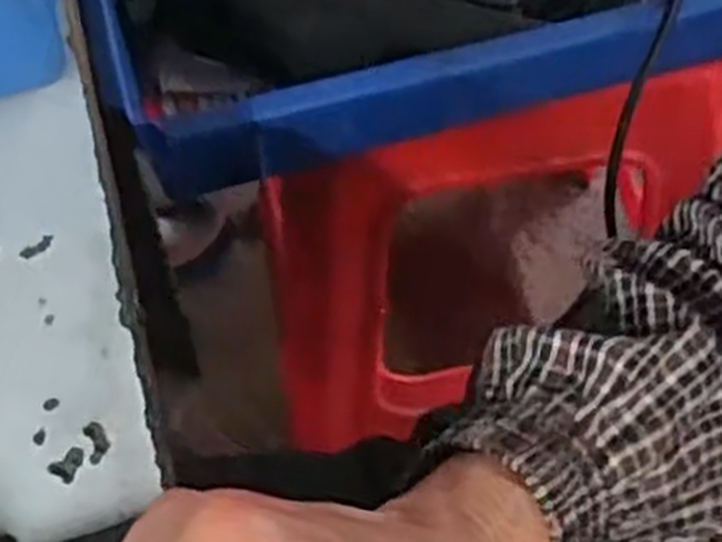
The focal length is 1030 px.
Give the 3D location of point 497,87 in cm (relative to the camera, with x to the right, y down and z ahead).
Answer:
(7.2, -9.7, 53.4)

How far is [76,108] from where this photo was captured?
14.48 inches

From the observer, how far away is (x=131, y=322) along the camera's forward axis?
322 millimetres

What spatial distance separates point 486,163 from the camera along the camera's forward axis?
2.056 ft

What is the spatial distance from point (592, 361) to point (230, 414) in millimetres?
790

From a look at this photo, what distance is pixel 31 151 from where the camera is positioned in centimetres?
36.1

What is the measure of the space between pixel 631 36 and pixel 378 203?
194 millimetres

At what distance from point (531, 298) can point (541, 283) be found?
20 millimetres

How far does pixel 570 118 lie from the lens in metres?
0.601

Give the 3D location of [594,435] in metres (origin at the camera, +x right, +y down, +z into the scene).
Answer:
(0.063, 0.044, 0.281)

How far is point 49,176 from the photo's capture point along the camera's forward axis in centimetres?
35.4

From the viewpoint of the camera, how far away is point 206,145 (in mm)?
506

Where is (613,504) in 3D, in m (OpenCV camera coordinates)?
(0.068, 0.062, 0.278)

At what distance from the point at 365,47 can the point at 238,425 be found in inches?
23.26

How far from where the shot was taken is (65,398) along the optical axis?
1.010 feet

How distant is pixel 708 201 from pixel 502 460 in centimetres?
14.1

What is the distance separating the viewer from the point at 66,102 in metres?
0.369
